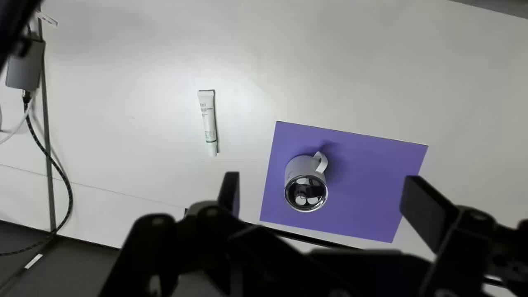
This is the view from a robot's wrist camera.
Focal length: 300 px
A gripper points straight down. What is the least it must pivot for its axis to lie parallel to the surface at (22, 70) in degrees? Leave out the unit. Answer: 74
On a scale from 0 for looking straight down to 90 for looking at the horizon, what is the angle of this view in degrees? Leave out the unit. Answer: 23
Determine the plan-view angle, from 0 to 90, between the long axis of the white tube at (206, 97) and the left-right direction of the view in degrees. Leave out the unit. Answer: 88
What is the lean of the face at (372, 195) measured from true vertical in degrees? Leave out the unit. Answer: 89
